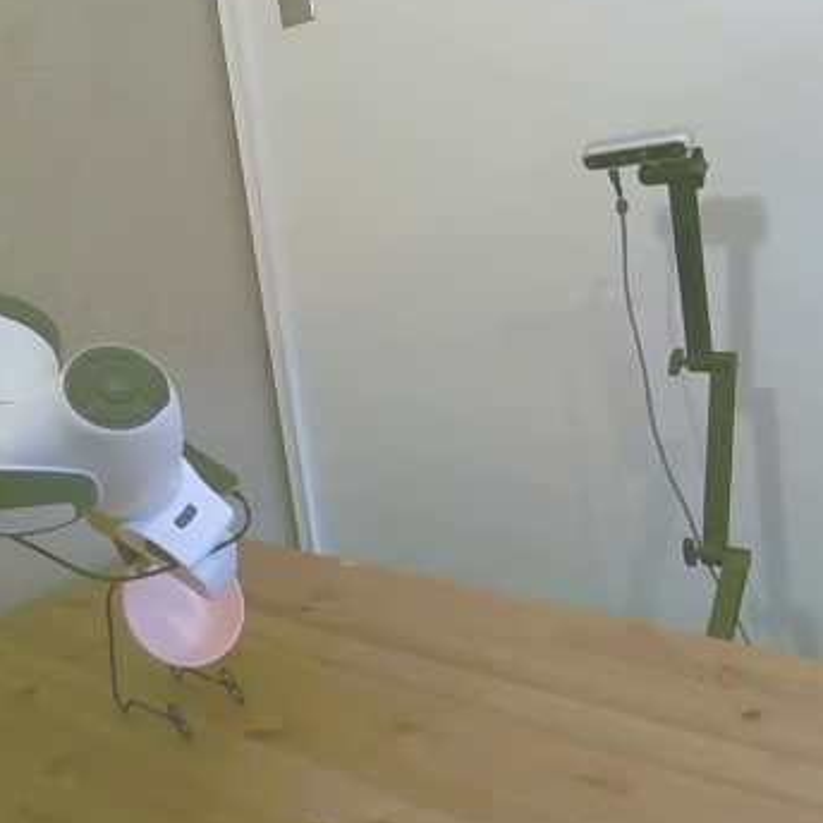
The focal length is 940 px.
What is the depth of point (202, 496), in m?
0.765
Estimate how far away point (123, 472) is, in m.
0.661
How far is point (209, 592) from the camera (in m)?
0.791
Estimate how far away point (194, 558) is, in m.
0.747
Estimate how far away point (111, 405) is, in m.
0.628
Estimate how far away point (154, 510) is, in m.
0.730
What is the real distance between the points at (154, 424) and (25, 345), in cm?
12.7
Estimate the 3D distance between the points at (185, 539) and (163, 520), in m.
0.023
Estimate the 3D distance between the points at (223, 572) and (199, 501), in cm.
7.2
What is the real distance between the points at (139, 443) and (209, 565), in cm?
17.0
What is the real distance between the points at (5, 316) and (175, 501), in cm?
19.1
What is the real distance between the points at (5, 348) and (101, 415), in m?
0.111
